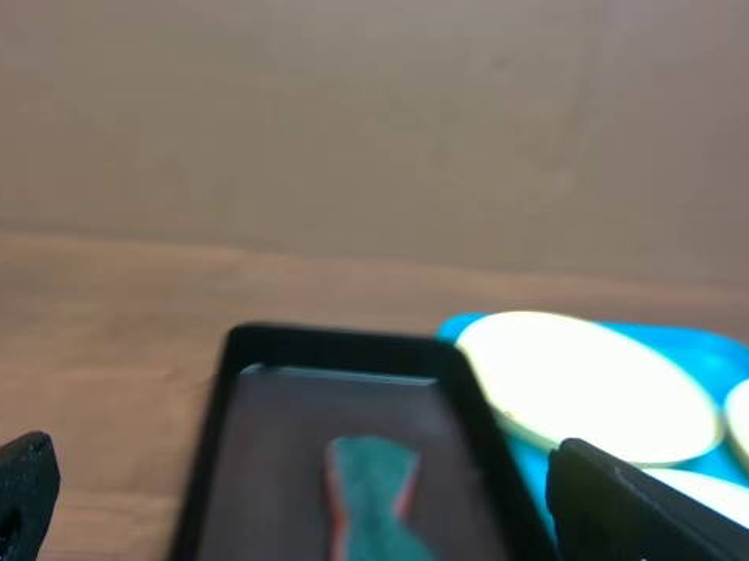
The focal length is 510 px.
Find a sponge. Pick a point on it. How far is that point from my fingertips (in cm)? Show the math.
Where the fingertips would meet: pixel (299, 460), depth ≈ 9.5 cm
Sponge: pixel (373, 466), depth ≈ 29.8 cm
Forward = object depth − fingertip depth = 29.8 − 9.5 = 20.3 cm
Right of the fingertips ≈ 4.2 cm
Down from the fingertips ≈ 7.5 cm
Distance = √(forward² + right² + down²) = √(20.3² + 4.2² + 7.5²) = 22.0 cm
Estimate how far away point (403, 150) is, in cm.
58.5
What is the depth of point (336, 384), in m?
0.39
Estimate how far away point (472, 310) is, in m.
0.53
